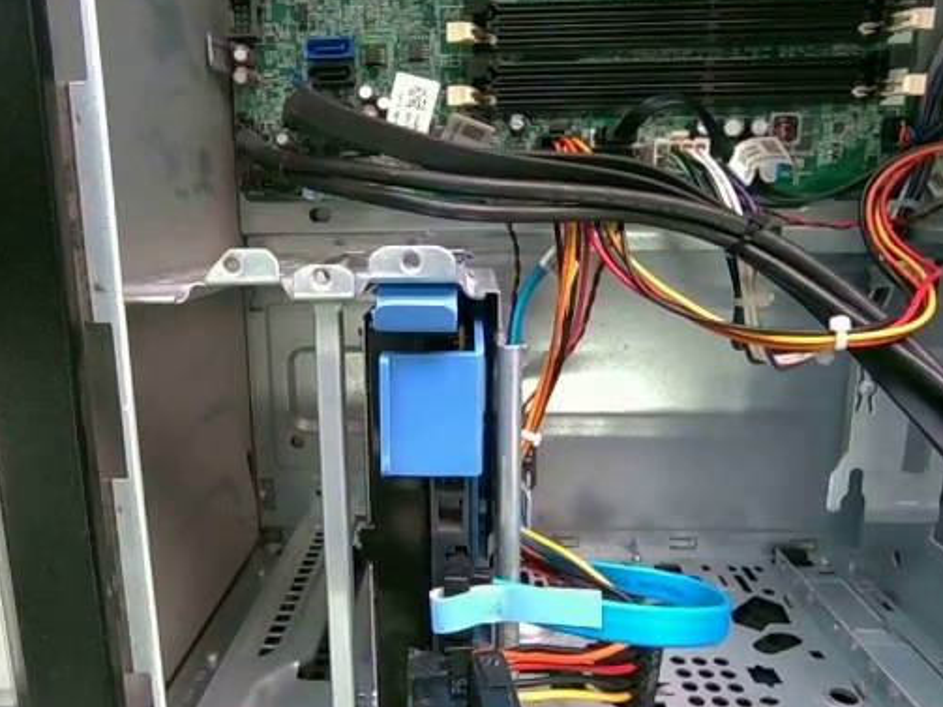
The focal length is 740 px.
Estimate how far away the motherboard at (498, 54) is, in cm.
25.4
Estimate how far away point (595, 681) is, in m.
0.168
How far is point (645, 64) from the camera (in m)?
0.259
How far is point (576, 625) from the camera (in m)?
0.153
